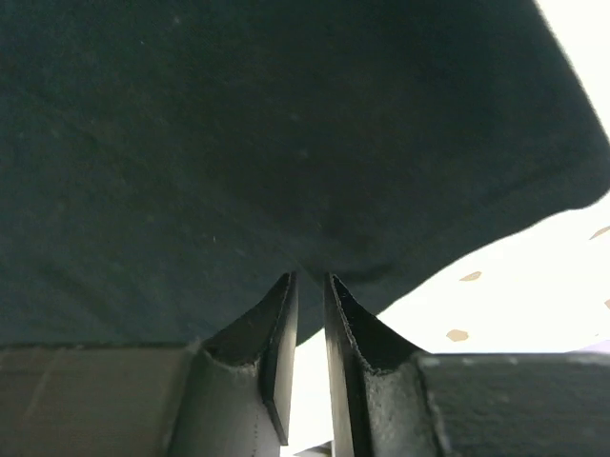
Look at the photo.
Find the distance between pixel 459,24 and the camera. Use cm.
Approximately 10.8 cm.
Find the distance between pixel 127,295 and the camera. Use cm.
Approximately 20.4 cm.
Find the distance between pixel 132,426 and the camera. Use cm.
Approximately 3.0 cm.
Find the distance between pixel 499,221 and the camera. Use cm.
Approximately 16.7 cm.
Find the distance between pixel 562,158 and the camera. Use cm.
Approximately 14.1 cm.
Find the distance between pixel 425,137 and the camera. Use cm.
Approximately 13.5 cm.
